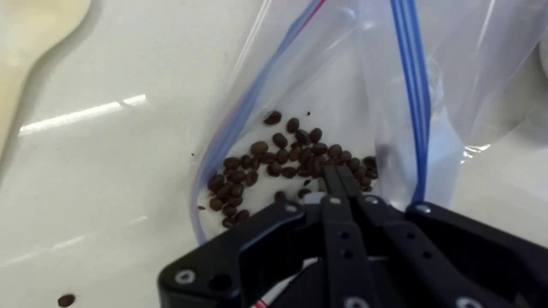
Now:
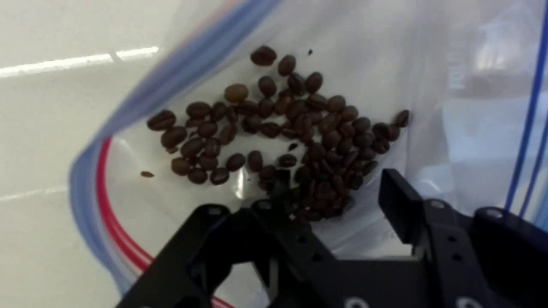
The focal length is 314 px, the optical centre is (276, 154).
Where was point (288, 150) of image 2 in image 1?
[304, 186]
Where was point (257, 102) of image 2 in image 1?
[275, 152]
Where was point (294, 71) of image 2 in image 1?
[299, 128]
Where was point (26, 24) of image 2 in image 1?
[113, 120]
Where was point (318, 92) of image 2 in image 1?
[320, 141]
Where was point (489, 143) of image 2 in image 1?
[454, 161]
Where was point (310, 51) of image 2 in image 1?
[308, 113]
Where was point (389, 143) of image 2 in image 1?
[377, 170]
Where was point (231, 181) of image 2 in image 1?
hidden
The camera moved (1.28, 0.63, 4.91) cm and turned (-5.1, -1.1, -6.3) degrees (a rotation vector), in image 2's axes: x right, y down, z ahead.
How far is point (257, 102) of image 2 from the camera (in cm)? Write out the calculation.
Match in image 1: (275, 152)
Lens distortion: small
Corrected for the turn = (275, 152) rotated by (5.1, 1.1, 6.3) degrees = (283, 124)
Shift in x = 283 - 257 = 26 px
Pixels from centre = 283 - 276 = 7 px
Depth = (focal length * move right - pixels from centre * move ahead) / shift = (314 * 1.28 - 7 * 4.91) / 26 = (401.92 - 34.37) / 26 = 367.55 / 26 = 14.1 cm
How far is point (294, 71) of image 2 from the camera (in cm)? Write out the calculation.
Match in image 1: (299, 128)
Lens distortion: small
Corrected for the turn = (299, 128) rotated by (5.1, 1.1, 6.3) degrees = (310, 103)
Shift in y = 103 - 71 = 32 px
Pixels from centre = 103 - 154 = -51 px
Depth = (focal length * move down - pixels from centre * move ahead) / shift = (314 * 0.63 - (-51) * 4.91) / 32 = (197.82 - (-250.41)) / 32 = 448.23 / 32 = 14.0 cm
